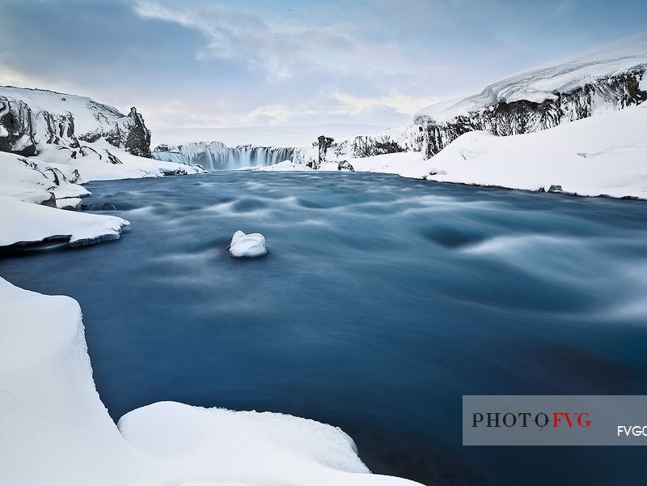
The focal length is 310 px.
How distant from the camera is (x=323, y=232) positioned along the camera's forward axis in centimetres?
783

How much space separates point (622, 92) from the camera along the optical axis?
13.3 m

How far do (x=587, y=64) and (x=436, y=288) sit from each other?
1804 cm

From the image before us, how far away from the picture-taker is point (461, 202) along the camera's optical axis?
10.5 m

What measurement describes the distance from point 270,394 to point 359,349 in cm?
100

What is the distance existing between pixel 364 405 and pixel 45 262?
571 centimetres

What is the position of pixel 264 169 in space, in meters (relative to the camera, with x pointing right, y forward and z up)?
(-8.34, 43.60, 10.39)

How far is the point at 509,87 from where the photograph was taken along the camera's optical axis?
16.8 meters

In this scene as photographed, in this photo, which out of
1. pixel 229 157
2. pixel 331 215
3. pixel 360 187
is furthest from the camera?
pixel 229 157

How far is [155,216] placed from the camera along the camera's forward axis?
9708 mm

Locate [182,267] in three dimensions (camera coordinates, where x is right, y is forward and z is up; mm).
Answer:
(-2413, 5318, -423)

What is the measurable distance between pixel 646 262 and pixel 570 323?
3.22 m

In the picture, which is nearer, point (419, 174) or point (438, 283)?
point (438, 283)

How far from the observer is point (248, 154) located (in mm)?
63850

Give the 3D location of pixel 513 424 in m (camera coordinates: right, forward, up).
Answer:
(1.32, 2.09, -1.25)

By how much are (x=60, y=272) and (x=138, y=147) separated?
48.2m

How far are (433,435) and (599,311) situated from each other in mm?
3174

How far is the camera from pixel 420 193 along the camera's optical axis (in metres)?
13.3

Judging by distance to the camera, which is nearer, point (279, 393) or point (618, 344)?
point (279, 393)

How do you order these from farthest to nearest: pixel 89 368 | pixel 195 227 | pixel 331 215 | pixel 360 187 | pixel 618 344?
pixel 360 187
pixel 331 215
pixel 195 227
pixel 618 344
pixel 89 368

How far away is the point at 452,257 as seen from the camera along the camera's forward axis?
19.3 feet

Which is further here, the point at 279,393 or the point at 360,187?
the point at 360,187

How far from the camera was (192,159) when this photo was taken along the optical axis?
68571mm
